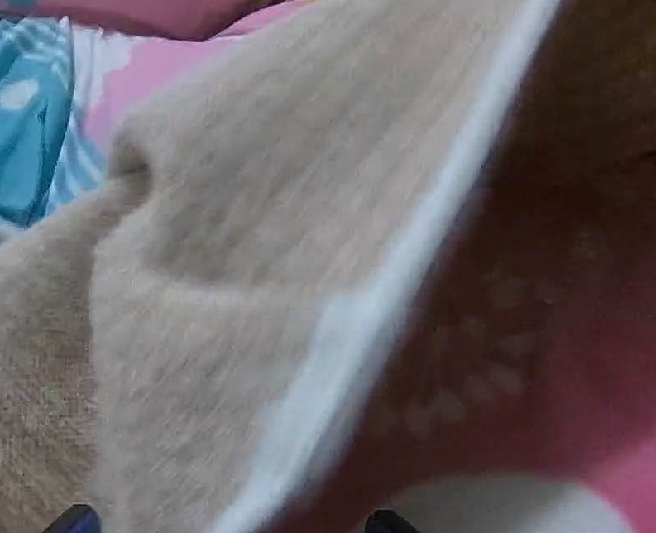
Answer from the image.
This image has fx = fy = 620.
<question>Which one is less deep in the scene, the spot at (0,156) or the spot at (560,276)? Return JSON.</question>
<answer>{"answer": "spot at (560,276)"}</answer>
<question>In this picture, how far from the camera is the spot at (616,244)? Answer in inches. Roughly is fine. Return JSON.</question>
<answer>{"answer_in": 9}</answer>
<question>The spot at (539,291) and the spot at (616,244): distance? Answer in inches. Roughly is fine. Return JSON.</question>
<answer>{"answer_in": 2}</answer>
<question>Estimate depth: the spot at (639,16). Answer in inches. Roughly is fine. Return JSON.</question>
<answer>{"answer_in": 8}</answer>
<question>Straight-line distance, the spot at (25,5) to the spot at (639,16)? Answer in inches. Roughly is fine. Return JSON.</question>
<answer>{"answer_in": 34}</answer>
<question>what depth is the spot at (539,291) at
Answer in inches. Roughly is fine. Return JSON.</question>
<answer>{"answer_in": 9}</answer>
<question>camera to the spot at (25,5) distance pls
Answer in inches. Roughly is fine. Return JSON.</question>
<answer>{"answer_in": 31}</answer>
